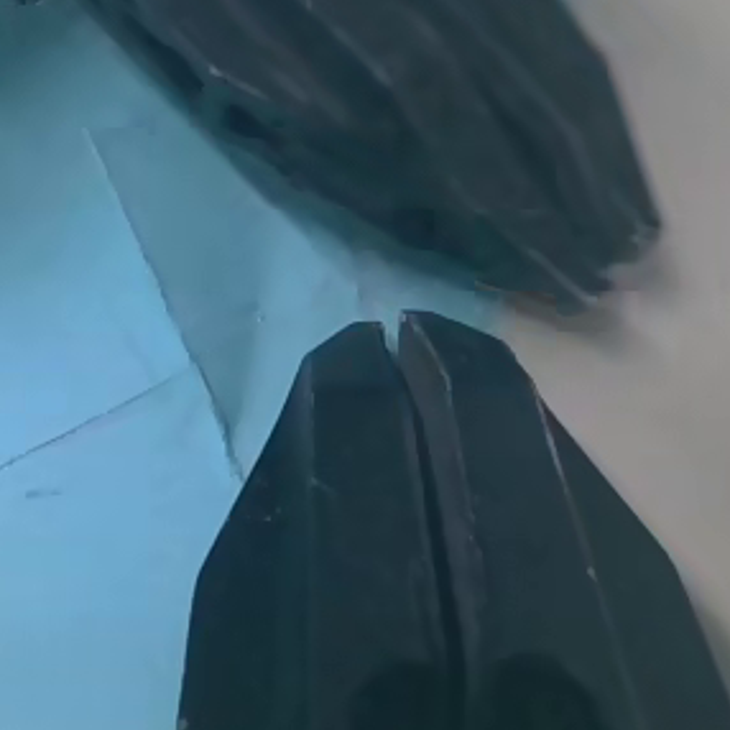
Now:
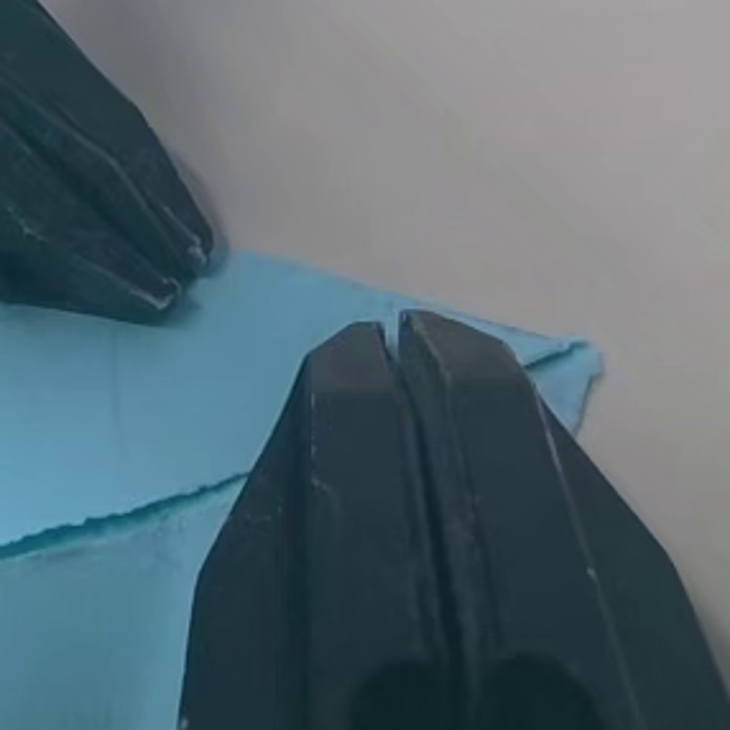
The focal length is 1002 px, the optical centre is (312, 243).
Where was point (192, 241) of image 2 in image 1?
moved
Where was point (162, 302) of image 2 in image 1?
moved
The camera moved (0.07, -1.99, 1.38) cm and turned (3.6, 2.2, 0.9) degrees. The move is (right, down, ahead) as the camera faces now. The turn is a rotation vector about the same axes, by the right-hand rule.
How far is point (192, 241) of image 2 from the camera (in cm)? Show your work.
Same point in image 1: it moved, so can't triangulate
Depth ≈ 10.7 cm
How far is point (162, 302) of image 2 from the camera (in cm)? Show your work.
Same point in image 1: it moved, so can't triangulate
Depth ≈ 10.6 cm
